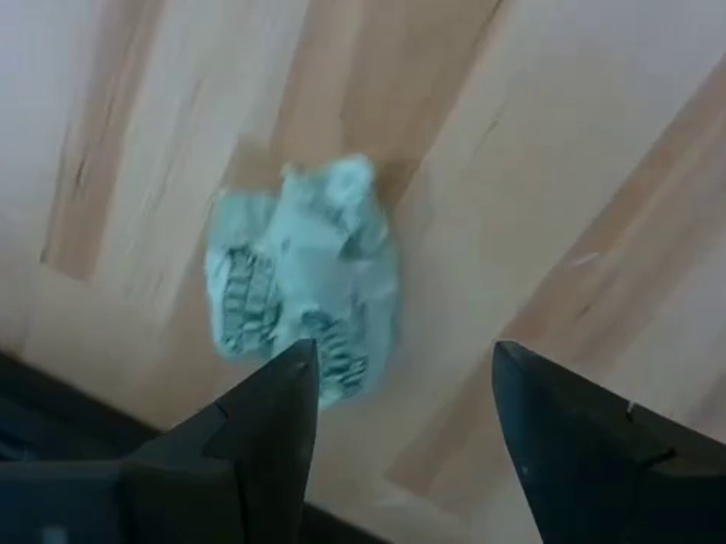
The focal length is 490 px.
Estimate the camera's range to the spot at <139, 268>.
5.9 inches.
The spot at <156, 328> closer than the spot at <433, 91>? (yes/no)
No.
Tell me how far into the scene the spot at <419, 239> sits, measured from the camera.
5.1 inches.
Tell me how far it is between the spot at <298, 168> and the spot at <156, 328>.
3.0 inches.
What is the depth value of the spot at <298, 168>?
5.0 inches.
Measure the spot at <419, 239> to the spot at <539, 29>, straight line.
2.2 inches.
